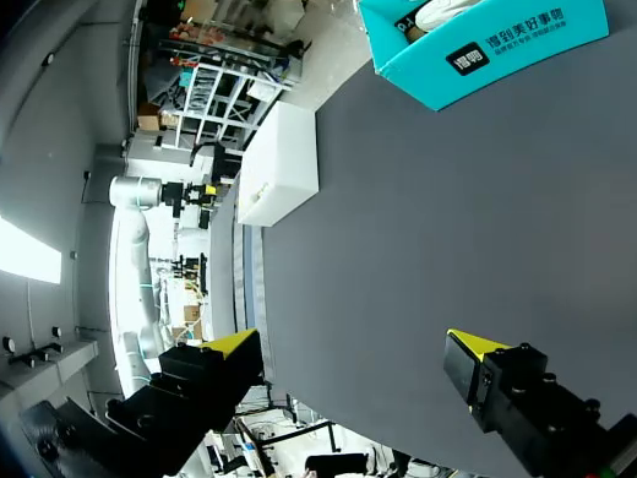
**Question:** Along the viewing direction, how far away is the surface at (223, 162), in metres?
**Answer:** 3.497 metres

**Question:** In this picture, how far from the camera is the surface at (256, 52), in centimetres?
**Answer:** 287.6 centimetres

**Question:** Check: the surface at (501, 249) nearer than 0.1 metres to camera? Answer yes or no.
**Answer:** no

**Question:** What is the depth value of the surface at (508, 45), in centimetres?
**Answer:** 21.3 centimetres

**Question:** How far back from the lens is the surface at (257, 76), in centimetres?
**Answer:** 291.0 centimetres

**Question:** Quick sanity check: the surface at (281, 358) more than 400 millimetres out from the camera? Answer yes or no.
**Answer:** yes

